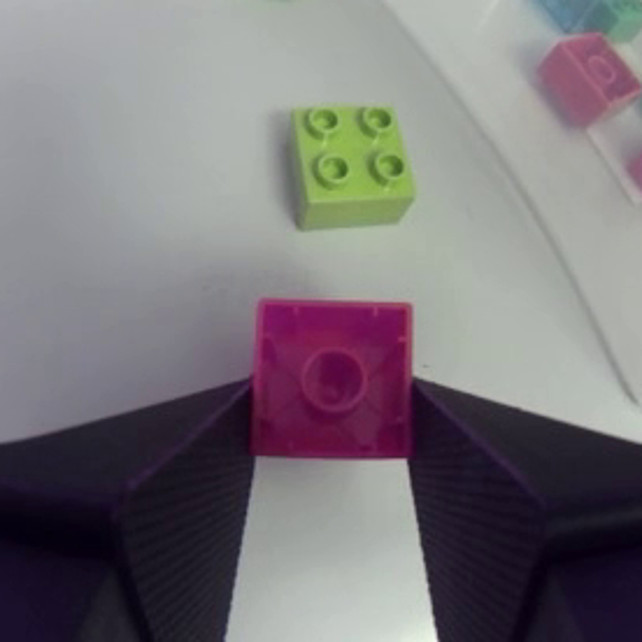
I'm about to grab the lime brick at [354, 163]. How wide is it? 3.1 cm
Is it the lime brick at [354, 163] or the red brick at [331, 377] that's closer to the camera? the red brick
